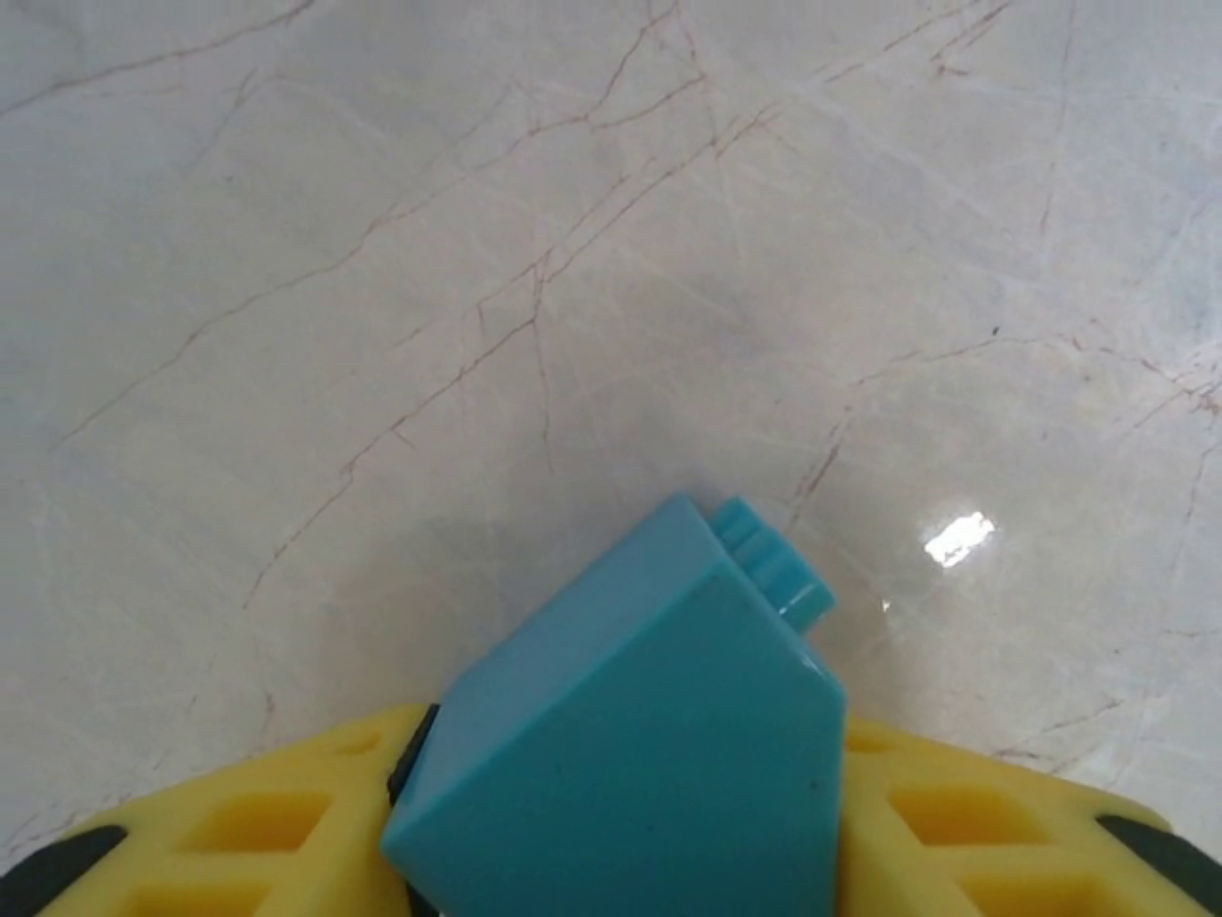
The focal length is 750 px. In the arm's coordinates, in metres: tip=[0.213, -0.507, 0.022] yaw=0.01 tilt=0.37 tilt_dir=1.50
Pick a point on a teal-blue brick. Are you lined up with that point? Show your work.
Teal-blue brick: pixel (634, 759)
Spot straight below the gripper: (606, 744)
Gap right in the image ≈ 0.002 m
Gap up in the image ≈ 0.012 m
Image right, in the arm's axes = (cos(yaw), sin(yaw)) = (cos(0.01), sin(0.01)) = (1.000, 0.010)
Image up, in the arm's axes = (-sin(yaw), cos(yaw)) = (-0.010, 1.000)
Move = gap right × image right + gap up × image up = 0.002 × (1.000, 0.010) + 0.012 × (-0.010, 1.000) = (0.002, 0.012) m
Goal = tip + move = (0.213, -0.507) + (0.002, 0.012) = (0.215, -0.495) m
Length of the move = √(0.002² + 0.012²) = 0.012 m
Lined up (within 0.02 m)? 0.012 < 0.02, so yes
